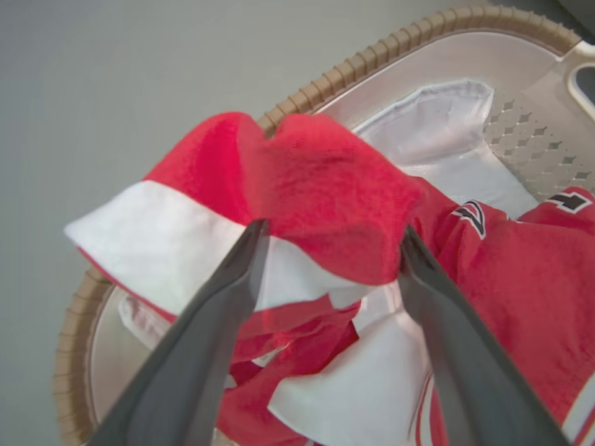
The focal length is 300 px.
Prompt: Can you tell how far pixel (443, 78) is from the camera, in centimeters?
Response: Roughly 19.6 centimeters from the viewpoint.

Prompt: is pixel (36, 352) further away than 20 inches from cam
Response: No

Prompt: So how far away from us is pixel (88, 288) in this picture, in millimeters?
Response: The depth is 140 millimeters.

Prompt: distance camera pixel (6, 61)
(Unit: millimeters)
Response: Roughly 341 millimeters.

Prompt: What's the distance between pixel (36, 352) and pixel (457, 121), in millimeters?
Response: It's about 422 millimeters.

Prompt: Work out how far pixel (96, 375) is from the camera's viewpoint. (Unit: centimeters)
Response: Maybe 13.6 centimeters.

